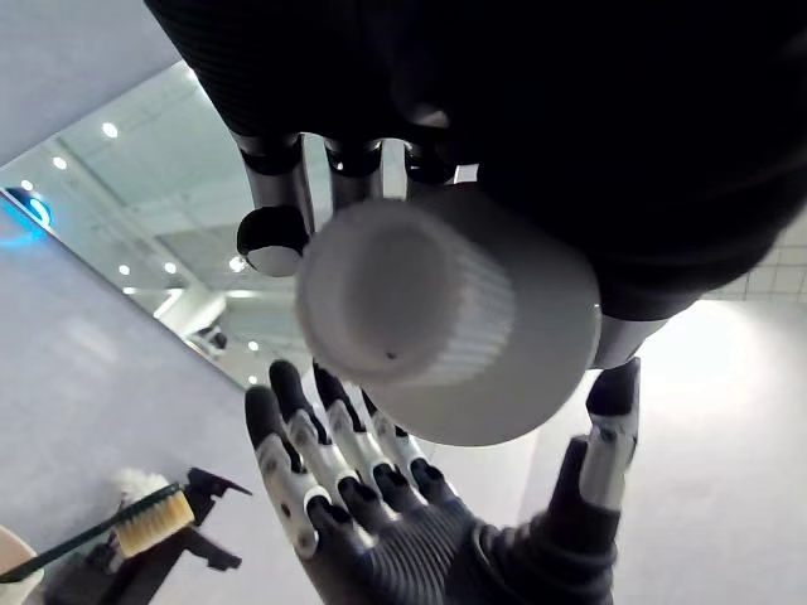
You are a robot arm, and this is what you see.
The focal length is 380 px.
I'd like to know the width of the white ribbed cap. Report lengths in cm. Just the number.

4

